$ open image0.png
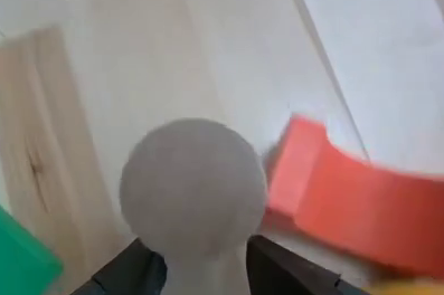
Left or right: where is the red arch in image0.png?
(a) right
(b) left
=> a
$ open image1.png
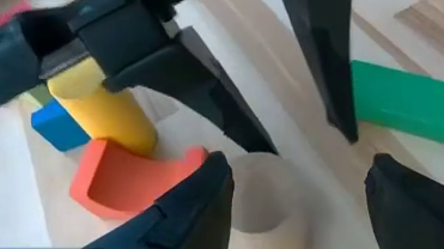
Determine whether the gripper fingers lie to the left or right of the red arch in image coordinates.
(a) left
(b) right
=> b
